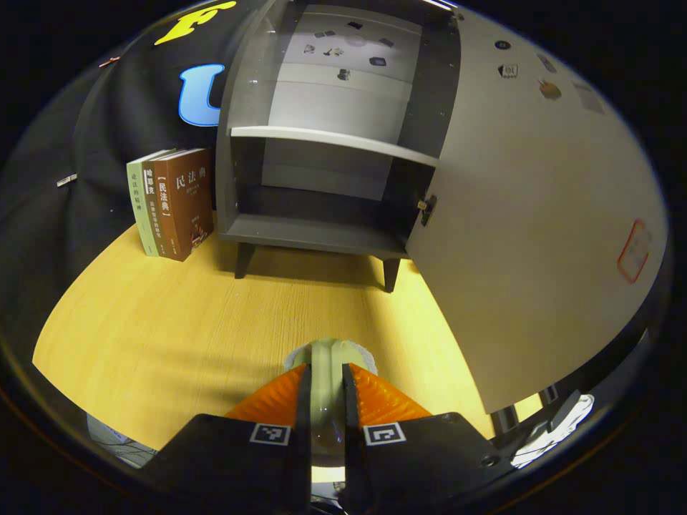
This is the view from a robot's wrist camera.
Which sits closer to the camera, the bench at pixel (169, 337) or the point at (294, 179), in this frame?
bench at pixel (169, 337)
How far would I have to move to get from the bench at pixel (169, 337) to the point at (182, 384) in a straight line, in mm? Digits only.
100
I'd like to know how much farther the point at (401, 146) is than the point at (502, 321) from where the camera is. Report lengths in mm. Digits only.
332
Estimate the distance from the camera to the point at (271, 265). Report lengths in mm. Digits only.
488
